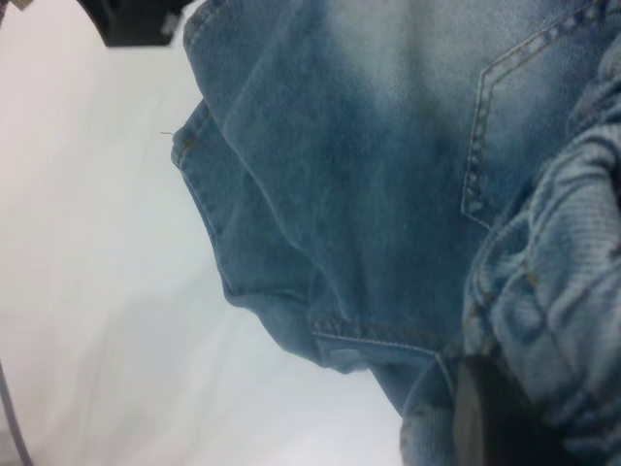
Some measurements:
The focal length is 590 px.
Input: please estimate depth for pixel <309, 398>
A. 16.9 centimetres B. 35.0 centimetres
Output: B. 35.0 centimetres
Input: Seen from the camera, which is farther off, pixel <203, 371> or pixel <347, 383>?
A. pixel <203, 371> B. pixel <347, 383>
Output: A. pixel <203, 371>
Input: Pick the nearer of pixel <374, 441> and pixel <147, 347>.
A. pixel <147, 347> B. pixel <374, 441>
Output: B. pixel <374, 441>
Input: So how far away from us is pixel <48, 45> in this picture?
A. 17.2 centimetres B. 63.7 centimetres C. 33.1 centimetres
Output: B. 63.7 centimetres
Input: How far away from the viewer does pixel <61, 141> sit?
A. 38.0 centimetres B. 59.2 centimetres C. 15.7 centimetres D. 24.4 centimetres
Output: B. 59.2 centimetres
